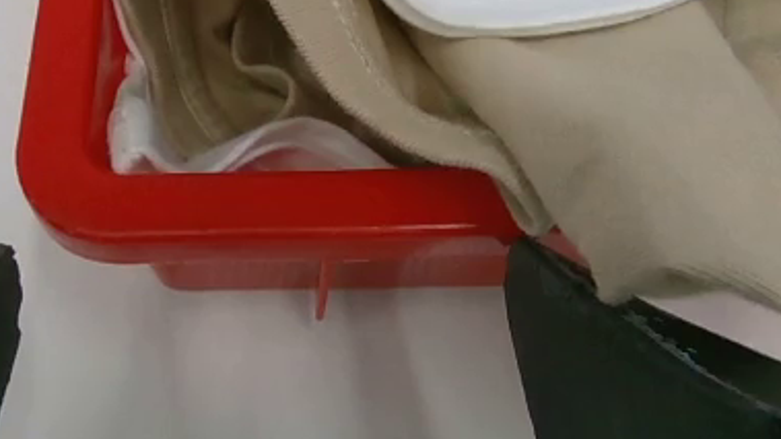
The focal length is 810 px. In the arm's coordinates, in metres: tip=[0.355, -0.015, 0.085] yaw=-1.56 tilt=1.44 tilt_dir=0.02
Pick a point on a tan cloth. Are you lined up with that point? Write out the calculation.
Tan cloth: pixel (678, 165)
Where the gripper would land, going straight down: (266, 262)
Offset right in the image ≈ 0.064 m
Offset up in the image ≈ 0.001 m
Image right, in the arm's axes = (cos(yaw), sin(yaw)) = (cos(-1.56), sin(-1.56)) = (0.011, -1.000)
Image up, in the arm's axes = (-sin(yaw), cos(yaw)) = (1.000, 0.011)
Move = offset right · image right + offset up · image up = 0.064 · (0.011, -1.000) + 0.001 · (1.000, 0.011) = (0.002, -0.064) m
Target = tip + move = (0.355, -0.015) + (0.002, -0.064) = (0.357, -0.079) m
Distance to move = √(0.002² + (-0.064)²) = 0.064 m
Lined up (within 0.02 m)? 0.064 ≥ 0.02, so no
